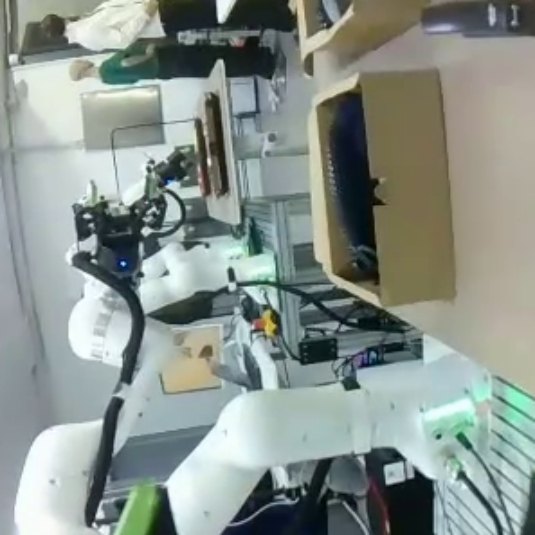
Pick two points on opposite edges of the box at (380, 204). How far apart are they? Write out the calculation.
Real span: about 23.9 cm
Edges: (372, 72), (387, 307)
Span in the image = sqrt((387 - 372)^2 + (307 - 72)^2) = 235 px
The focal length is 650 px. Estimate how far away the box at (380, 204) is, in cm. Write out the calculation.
Distance from the camera = focal length * real span / span in the image = 650 * 23.9 / 235 = 66.1 cm
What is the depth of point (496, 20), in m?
0.445
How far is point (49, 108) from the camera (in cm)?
588.0
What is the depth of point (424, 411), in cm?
94.2
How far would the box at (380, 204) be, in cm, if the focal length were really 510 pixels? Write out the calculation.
Distance from the camera = focal length * real span / span in the image = 510 * 23.9 / 235 = 51.9 cm
